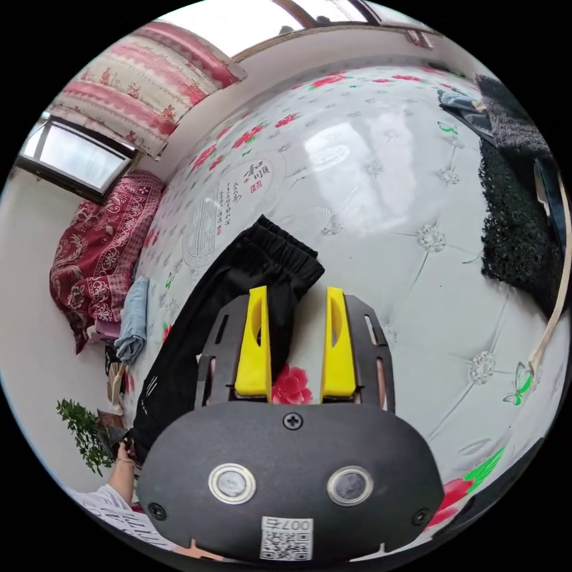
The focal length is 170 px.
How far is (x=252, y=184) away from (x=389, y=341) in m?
0.379

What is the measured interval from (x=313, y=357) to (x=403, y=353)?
9.2 cm

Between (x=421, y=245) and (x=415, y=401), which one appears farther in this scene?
(x=421, y=245)

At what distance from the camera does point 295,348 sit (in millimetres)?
183

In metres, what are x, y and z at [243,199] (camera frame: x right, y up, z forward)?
(-0.093, 0.198, 0.316)

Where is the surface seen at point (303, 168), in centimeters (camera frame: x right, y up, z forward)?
(3.0, 22.3, 25.3)

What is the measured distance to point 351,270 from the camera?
17.3cm

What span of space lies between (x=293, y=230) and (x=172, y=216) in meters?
0.661

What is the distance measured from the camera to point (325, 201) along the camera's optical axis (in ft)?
0.698

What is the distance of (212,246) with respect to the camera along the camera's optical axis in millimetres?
325

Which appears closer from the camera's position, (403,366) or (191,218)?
(403,366)

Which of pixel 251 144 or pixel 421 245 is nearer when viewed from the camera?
pixel 421 245

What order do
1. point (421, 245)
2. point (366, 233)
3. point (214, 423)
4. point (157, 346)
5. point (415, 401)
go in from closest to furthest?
point (214, 423), point (415, 401), point (421, 245), point (366, 233), point (157, 346)

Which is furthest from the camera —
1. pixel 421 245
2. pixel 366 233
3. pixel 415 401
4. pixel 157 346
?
pixel 157 346

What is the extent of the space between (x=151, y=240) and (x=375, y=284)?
1017mm

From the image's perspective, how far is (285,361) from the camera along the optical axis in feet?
0.606

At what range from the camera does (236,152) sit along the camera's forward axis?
43.8 centimetres

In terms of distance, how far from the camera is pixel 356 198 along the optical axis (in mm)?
190

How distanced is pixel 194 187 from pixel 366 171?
646 mm

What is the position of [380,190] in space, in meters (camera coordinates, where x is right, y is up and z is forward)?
(0.121, 0.132, 0.175)

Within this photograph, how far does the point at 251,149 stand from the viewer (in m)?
0.391

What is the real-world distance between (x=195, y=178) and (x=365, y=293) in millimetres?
824

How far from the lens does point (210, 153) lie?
61.6 cm
